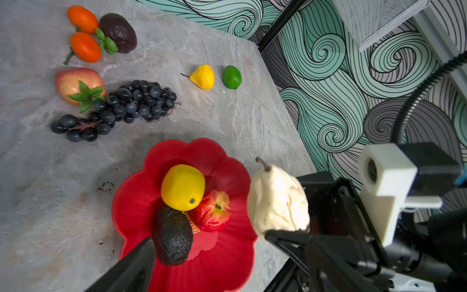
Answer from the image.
Relative to the gripper's fingertips, what are the x, y and z of the red apple? Camera axes x forward, y left, z up; units cm. -> (17.0, 2.6, -4.1)
How far is the dark avocado from the closed-fingertip point along each camera axis (x forward, y left, z up)? Report x, y, z in cm, measured from the fingertips. -> (13.5, 7.9, -6.0)
How is the yellow lemon positioned relative to the gripper's fingertips? Answer with x, y, z in cm, where the camera axes are x forward, y left, z up. -> (14.9, 6.9, 0.0)
